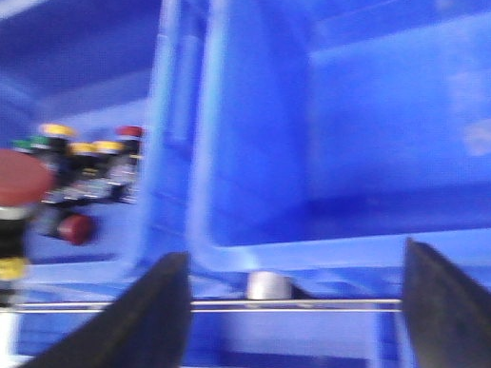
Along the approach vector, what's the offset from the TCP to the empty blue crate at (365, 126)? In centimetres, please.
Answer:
35.0
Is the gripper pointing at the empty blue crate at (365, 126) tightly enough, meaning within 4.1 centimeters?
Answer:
no
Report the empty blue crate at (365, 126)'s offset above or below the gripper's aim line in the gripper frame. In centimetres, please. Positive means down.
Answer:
6.8
